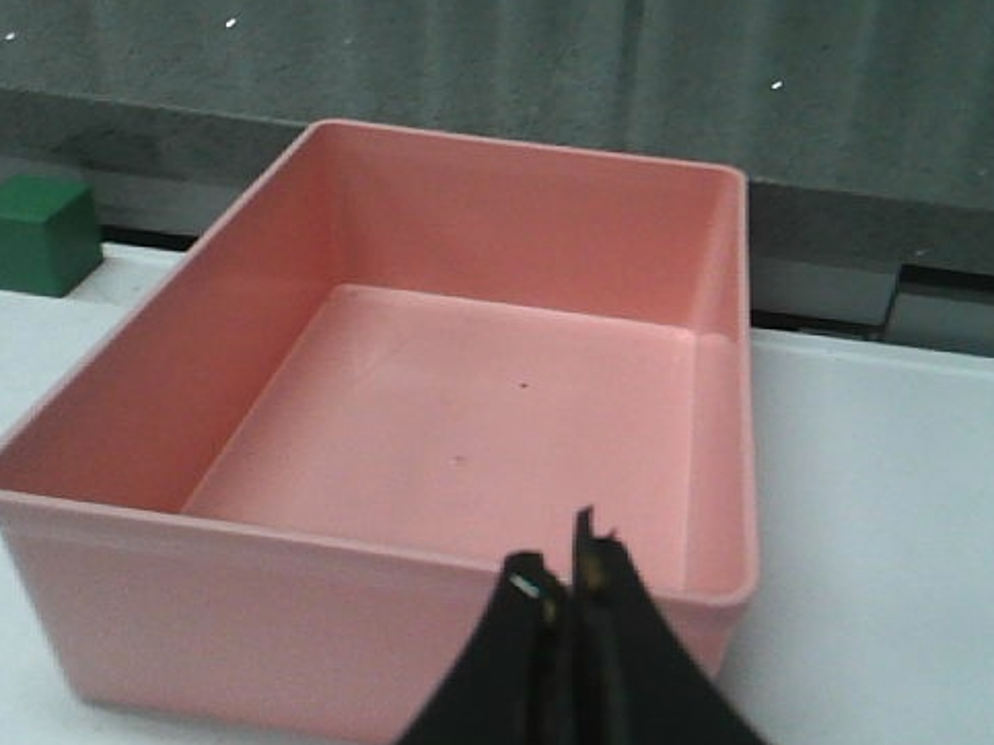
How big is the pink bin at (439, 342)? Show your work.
Actual span ≈ 23.7 cm
Opposite edges: (50, 394), (751, 478)
Apparent span = √((751 - 50)² + (478 - 394)²) = 706 px
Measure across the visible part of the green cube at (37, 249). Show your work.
Actual span ≈ 7.3 cm
Opposite edges: (22, 175), (47, 296)
Apparent span = √((47 - 22)² + (296 - 175)²) = 124 px
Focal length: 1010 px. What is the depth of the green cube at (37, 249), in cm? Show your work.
Distance = focal length · actual span / apparent span = 1010 · 7.3 / 124 = 59.5 cm
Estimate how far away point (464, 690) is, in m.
0.084
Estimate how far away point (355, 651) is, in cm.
32.2
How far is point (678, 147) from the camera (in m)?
0.588
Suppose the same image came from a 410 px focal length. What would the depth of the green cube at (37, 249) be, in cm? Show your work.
Distance = focal length · actual span / apparent span = 410 · 7.3 / 124 = 24.1 cm
